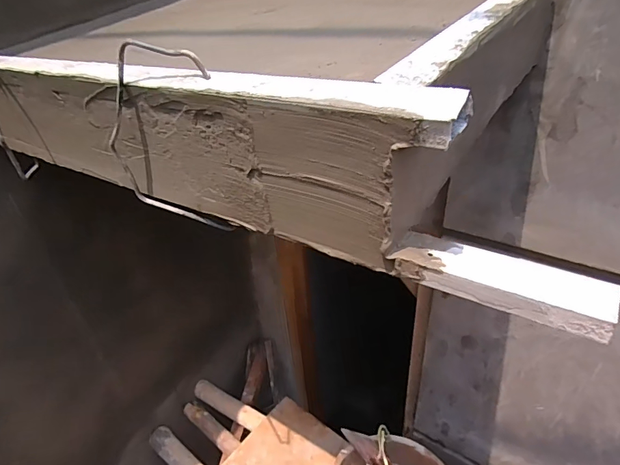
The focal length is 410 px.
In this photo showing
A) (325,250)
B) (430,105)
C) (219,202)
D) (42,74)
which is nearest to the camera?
(430,105)

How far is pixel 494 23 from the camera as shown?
0.366 metres

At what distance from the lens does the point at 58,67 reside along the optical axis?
1.427ft

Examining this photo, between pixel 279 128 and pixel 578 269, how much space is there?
717 millimetres

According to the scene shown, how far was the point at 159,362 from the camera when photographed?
1260mm

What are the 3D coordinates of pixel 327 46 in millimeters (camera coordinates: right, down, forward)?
(17, -195, 435)

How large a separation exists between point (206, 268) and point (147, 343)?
29.2 centimetres

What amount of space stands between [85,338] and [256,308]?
0.662m

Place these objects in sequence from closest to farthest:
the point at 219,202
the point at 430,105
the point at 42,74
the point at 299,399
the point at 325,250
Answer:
1. the point at 430,105
2. the point at 325,250
3. the point at 219,202
4. the point at 42,74
5. the point at 299,399

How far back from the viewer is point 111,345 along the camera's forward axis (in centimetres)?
107.6

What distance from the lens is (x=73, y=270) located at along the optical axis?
0.901 metres

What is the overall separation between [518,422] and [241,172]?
3.640 feet

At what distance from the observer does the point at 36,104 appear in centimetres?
48.6

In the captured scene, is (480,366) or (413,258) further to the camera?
(480,366)

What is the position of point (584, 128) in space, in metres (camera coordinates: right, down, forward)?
(0.413, -0.157, 0.653)

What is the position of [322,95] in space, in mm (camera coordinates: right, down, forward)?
(7, -89, 269)

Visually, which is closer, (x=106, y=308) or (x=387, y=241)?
(x=387, y=241)

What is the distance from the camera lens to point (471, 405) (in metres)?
1.165

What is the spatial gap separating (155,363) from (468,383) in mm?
900

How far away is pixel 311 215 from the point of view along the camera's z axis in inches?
12.98

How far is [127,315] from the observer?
3.640 feet

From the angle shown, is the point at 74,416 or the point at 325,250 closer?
the point at 325,250

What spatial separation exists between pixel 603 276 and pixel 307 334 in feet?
3.188
